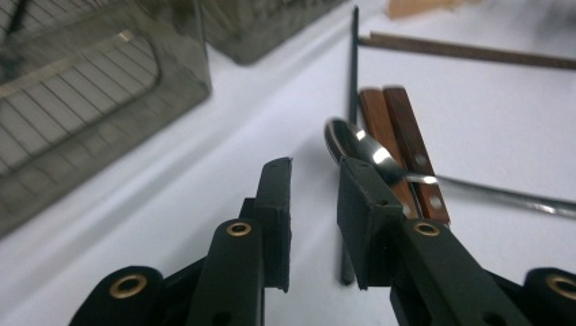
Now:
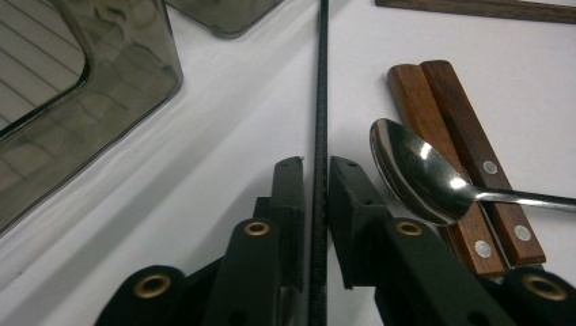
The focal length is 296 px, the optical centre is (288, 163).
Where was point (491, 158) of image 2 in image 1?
[422, 153]
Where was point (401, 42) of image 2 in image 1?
[373, 72]
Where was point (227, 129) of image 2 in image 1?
[238, 126]
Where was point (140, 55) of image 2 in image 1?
[186, 73]
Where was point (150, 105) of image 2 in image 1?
[188, 106]
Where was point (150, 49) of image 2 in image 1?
[192, 70]
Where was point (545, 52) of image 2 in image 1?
[489, 84]
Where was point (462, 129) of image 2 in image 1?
[404, 133]
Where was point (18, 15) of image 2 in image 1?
[106, 47]
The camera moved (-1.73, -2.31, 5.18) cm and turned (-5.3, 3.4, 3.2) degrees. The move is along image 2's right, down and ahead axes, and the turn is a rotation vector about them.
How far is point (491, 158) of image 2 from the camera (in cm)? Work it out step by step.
Match in image 1: (422, 153)
Lens distortion: small
Corrected for the turn = (422, 153) rotated by (5.3, -3.4, -3.2) degrees = (401, 119)
Disparity in x = 401 − 491 = -90 px
Pixels from centre = 401 − 288 = 113 px
Depth = (focal length × move right − pixels from centre × move ahead) / disparity = (296 × (-1.73) − 113 × 5.18) / (-90) = (-512.08 − 585.34) / (-90) = -1097.42 / (-90) = 12.2 cm
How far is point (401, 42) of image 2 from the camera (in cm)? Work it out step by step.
Match in image 1: (373, 72)
Lens distortion: small
Corrected for the turn = (373, 72) rotated by (5.3, -3.4, -3.2) degrees = (351, 38)
Disparity in x = 351 − 401 = -50 px
Pixels from centre = 351 − 288 = 63 px
Depth = (focal length × move right − pixels from centre × move ahead) / disparity = (296 × (-1.73) − 63 × 5.18) / (-50) = (-512.08 − 326.34) / (-50) = -838.42 / (-50) = 16.8 cm
